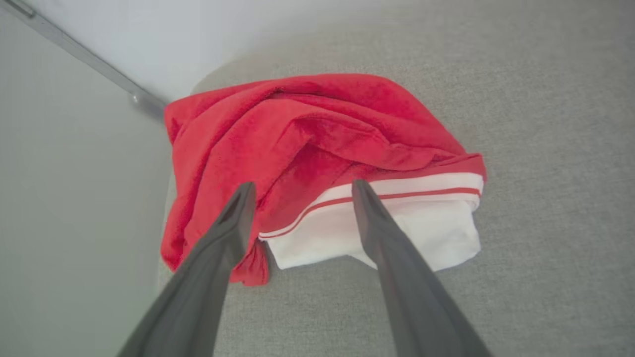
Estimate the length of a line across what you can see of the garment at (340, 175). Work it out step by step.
Actual size ≈ 22.6 cm
Endpoints: (175, 189), (483, 163)
Apparent size = √((483 − 175)² + (189 − 163)²) = 309 px
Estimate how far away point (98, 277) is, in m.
0.377
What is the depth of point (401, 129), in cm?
16.4
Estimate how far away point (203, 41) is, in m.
0.440
